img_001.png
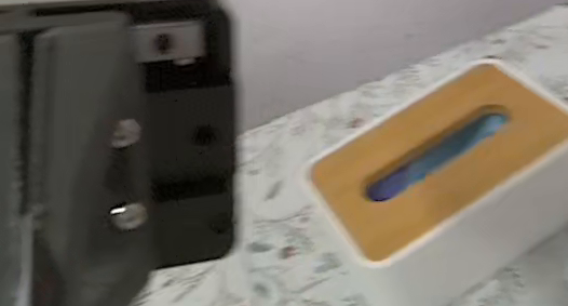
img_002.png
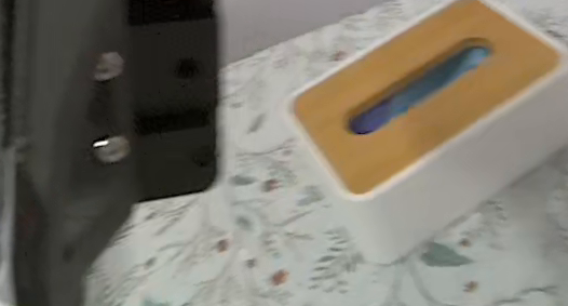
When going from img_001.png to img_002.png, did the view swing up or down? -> down
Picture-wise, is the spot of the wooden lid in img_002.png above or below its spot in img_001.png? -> above
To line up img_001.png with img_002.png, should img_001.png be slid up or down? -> up
